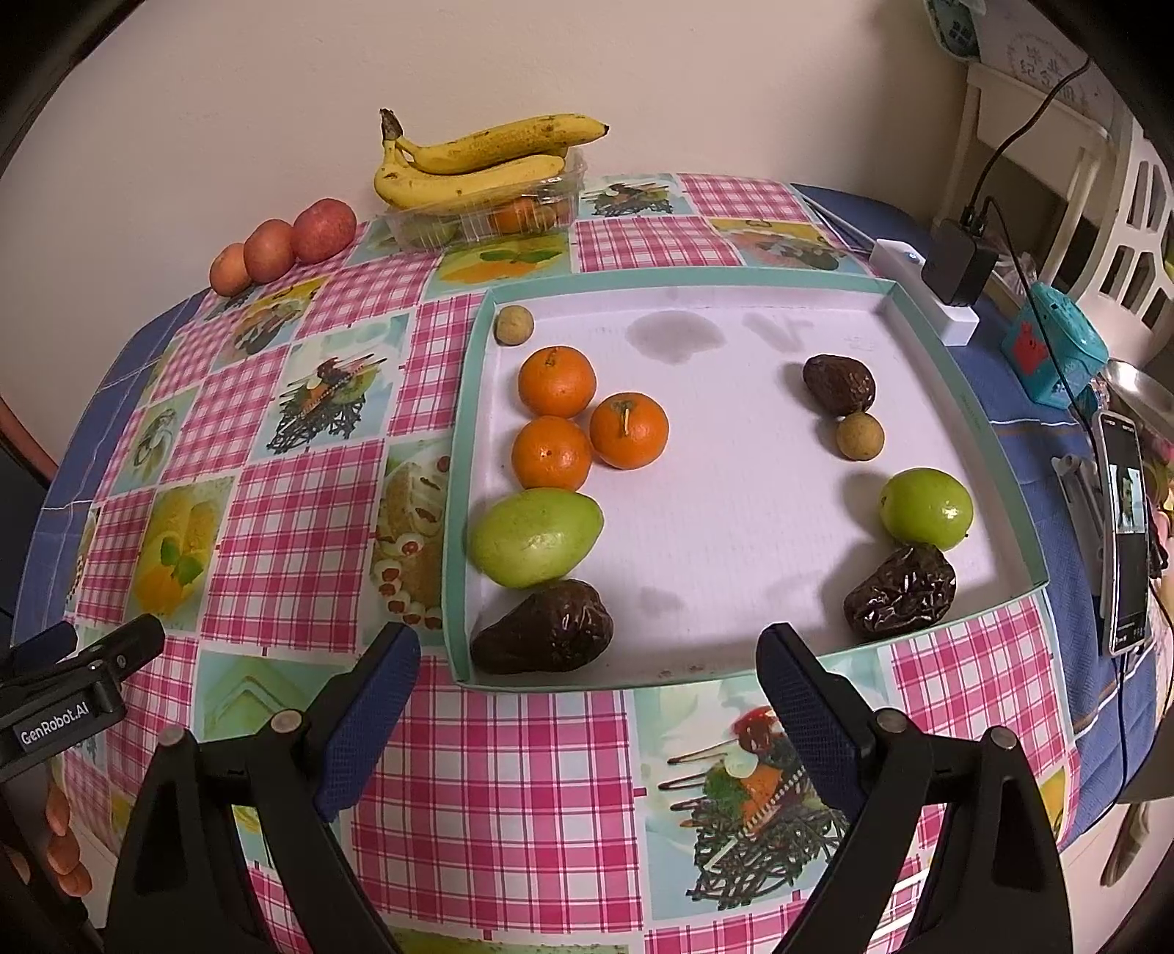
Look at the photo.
The estimated width of the green mango at column 536, row 534 is thirty-seven millimetres.
From where the picture was taken, the tray at column 752, row 525 is about one hundred ninety-eight millimetres away.
The estimate for the length of the green mango at column 536, row 534 is fifty-five millimetres.
The tray at column 752, row 525 and the green round fruit at column 927, row 505 are eighty-six millimetres apart.
